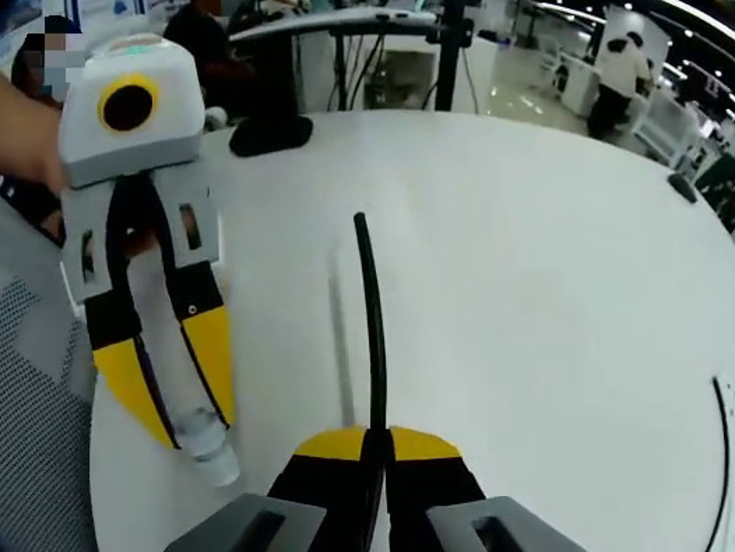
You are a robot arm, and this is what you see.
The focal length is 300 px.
Quick one: depth of pixel (210, 239)? Answer in a sentence.
In this image, the depth of pixel (210, 239) is roughly 0.119 m.
If you measured from the camera, would pixel (611, 310) or pixel (433, 59) be closer? Answer in a sentence.
Of pixel (433, 59) and pixel (611, 310), the one nearer the lens is pixel (611, 310).
Work out how far pixel (498, 505) is from the camera's viewpoint. Answer in a sentence.
The estimated depth of pixel (498, 505) from the camera is 0.047 m.
Pixel (146, 461): less than 0.09 m from camera?
Nope
Is pixel (512, 273) or pixel (530, 76) the nearer one? Answer in a sentence.
Of the two, pixel (512, 273) and pixel (530, 76), the one nearest the camera is pixel (512, 273).
Taking depth into account, what's the distance between pixel (146, 461) and pixel (433, 59)? Answer in a sentence.
From pixel (146, 461) to pixel (433, 59) it is 1.879 m.
how far is pixel (530, 76) from pixel (210, 239) in real life
Answer in a sentence.
The real-world distance between pixel (210, 239) and pixel (530, 76) is approximately 5.212 m.
